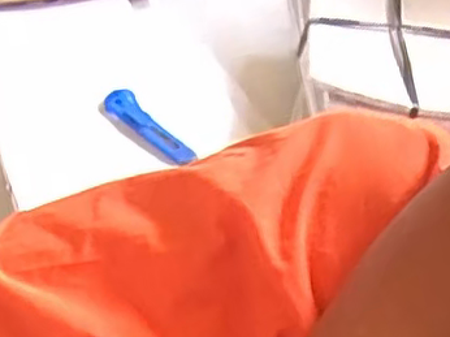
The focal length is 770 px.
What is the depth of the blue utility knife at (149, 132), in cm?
72.8
